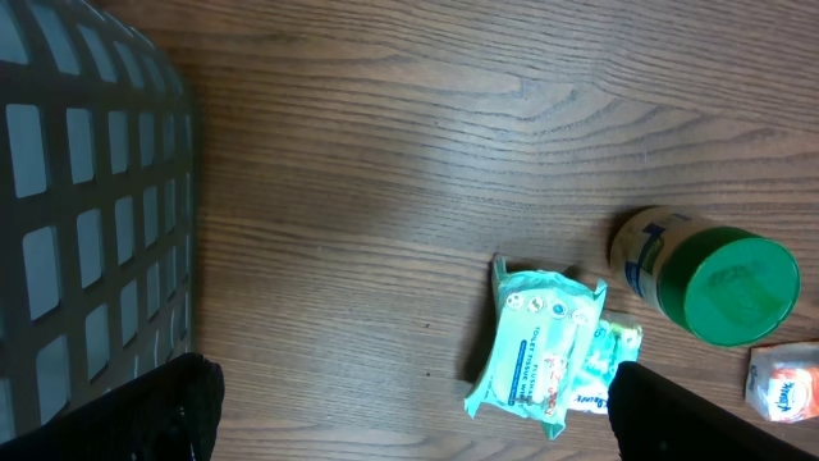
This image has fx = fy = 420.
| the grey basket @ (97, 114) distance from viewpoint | 5.5 inches |
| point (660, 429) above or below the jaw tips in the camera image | below |
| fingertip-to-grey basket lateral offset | left: 4.1 inches |
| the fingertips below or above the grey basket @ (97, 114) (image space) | below |
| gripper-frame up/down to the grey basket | up: 1.8 inches |
